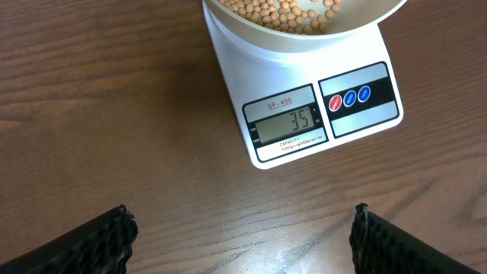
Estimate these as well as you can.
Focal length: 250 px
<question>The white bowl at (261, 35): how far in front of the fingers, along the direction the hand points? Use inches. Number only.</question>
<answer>3.7</answer>
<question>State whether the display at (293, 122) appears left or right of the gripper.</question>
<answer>right</answer>
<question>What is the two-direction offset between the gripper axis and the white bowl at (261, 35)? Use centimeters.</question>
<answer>right: 1.0 / up: 6.2</answer>
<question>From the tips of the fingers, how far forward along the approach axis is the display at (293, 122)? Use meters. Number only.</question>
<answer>0.136</answer>
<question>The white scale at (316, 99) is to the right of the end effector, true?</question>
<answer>Yes.</answer>
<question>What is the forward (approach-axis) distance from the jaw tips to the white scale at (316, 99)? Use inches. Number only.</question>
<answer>5.7</answer>
